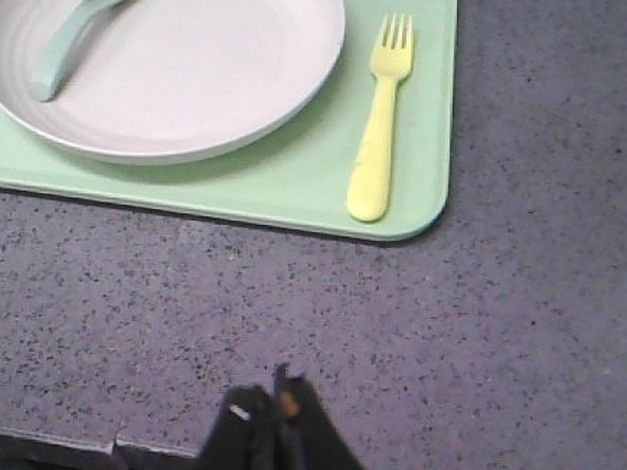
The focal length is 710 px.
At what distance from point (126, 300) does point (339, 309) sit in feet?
0.353

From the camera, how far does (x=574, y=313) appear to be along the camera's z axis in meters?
0.362

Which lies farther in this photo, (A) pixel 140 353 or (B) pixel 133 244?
(B) pixel 133 244

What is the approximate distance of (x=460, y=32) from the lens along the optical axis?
0.476 metres

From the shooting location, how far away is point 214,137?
413 mm

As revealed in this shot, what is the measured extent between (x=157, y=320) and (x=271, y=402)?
9.98 inches

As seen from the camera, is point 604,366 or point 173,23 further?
point 173,23

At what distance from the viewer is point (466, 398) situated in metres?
0.333

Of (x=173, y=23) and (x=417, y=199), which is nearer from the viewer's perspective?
(x=417, y=199)

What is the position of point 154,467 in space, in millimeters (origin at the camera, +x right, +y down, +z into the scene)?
(-74, 109, 328)

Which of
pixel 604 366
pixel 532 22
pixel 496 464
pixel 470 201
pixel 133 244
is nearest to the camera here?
pixel 496 464

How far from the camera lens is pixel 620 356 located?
0.350m

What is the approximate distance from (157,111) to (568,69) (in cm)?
25.5

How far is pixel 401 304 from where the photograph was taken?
360mm

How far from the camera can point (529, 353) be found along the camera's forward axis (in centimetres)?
34.8

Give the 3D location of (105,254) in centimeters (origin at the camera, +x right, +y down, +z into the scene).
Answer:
(-10.9, 1.0, 36.7)

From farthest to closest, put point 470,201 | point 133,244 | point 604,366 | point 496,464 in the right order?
point 470,201
point 133,244
point 604,366
point 496,464

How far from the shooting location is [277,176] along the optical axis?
399 millimetres

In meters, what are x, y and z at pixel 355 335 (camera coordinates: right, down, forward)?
(0.020, 0.049, 0.348)

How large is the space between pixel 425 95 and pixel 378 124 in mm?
43

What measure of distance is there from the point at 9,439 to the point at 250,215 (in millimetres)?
159

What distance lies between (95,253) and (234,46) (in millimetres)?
170

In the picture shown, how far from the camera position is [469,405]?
0.332 meters
